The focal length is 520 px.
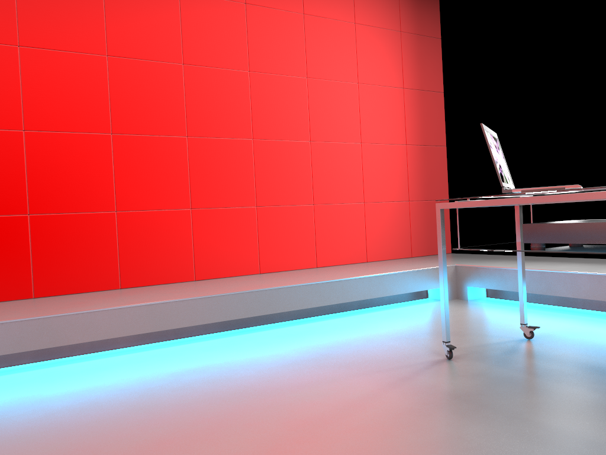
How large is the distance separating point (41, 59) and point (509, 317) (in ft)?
10.5

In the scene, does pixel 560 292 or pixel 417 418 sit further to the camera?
pixel 560 292

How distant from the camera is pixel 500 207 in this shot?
4413mm

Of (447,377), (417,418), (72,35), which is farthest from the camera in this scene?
(72,35)

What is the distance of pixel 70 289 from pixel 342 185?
7.14 feet

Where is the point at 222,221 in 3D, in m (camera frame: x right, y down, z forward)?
(-0.58, -0.04, 3.75)

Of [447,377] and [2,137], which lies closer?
[447,377]

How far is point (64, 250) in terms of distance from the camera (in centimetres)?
322

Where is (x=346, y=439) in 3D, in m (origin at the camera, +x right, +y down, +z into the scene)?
(0.12, 0.61, 1.50)

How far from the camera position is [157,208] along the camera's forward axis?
3.51 m

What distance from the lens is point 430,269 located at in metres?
3.69

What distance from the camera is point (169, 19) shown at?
358 centimetres

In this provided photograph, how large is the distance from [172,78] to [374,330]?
2147mm

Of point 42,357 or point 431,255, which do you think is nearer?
point 42,357

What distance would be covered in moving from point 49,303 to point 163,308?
70 cm

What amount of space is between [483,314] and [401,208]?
159 cm

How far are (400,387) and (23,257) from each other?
7.77 feet

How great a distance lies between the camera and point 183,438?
157 centimetres

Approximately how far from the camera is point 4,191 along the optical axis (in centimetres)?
306

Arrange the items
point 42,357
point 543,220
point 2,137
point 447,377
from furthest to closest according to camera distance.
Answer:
point 543,220 > point 2,137 > point 42,357 > point 447,377

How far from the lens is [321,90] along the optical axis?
4.20 m

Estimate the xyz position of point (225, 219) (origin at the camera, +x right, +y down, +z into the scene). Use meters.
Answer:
(-0.55, -0.06, 3.77)

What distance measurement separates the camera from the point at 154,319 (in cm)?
270
